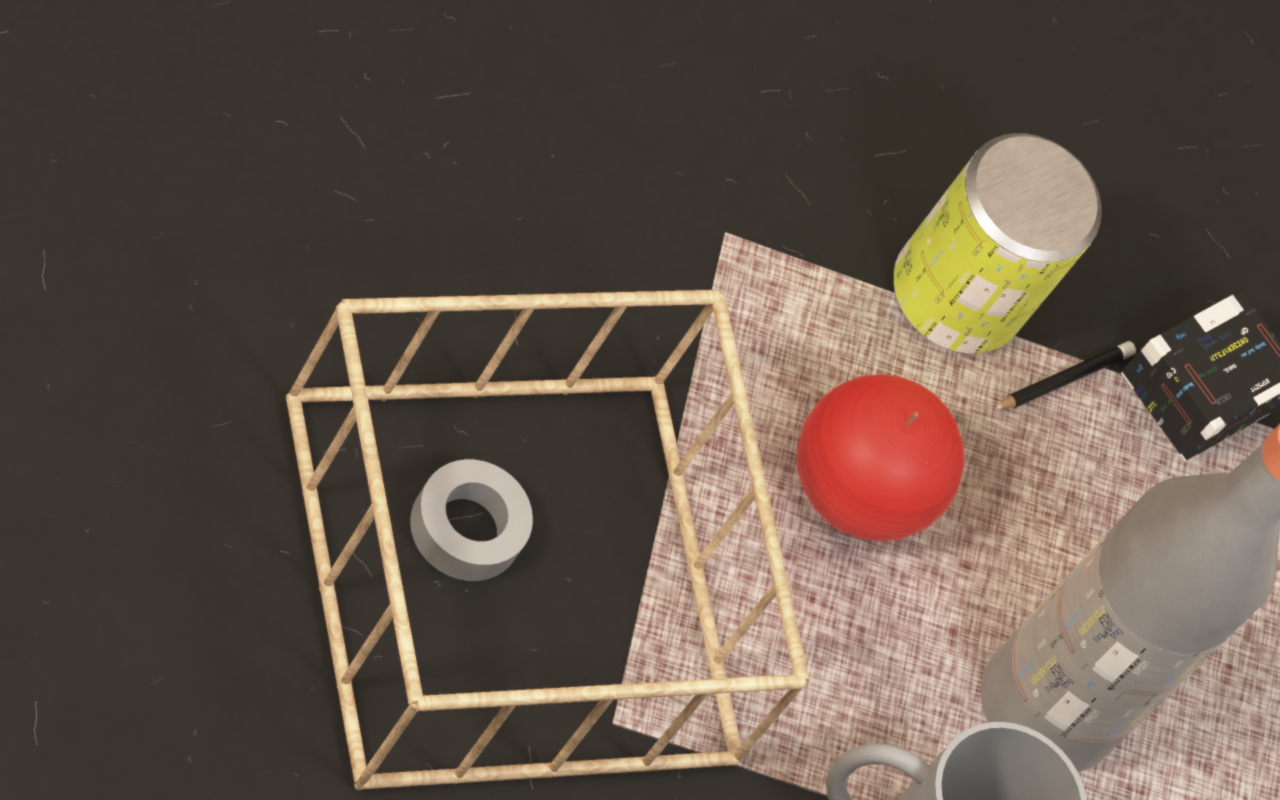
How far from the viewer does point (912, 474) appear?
2.349m

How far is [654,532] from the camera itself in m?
2.373

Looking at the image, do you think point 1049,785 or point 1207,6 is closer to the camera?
point 1049,785

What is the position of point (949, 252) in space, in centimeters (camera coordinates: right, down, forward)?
(15.7, -7.5, 241.8)

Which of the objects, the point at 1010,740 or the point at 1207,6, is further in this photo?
the point at 1207,6

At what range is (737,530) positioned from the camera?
2.387 meters

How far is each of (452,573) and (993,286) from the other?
0.319m

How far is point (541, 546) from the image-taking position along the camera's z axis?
7.705 ft

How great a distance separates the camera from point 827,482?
2.358 m

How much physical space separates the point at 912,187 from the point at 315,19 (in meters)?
0.329

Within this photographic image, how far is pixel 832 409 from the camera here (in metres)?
2.364

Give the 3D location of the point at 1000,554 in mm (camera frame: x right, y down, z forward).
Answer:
(184, 79, 2430)

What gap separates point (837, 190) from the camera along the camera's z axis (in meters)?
2.502

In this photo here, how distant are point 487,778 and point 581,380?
0.227 metres

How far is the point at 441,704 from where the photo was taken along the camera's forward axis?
2.174 meters

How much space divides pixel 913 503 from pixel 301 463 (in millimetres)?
303
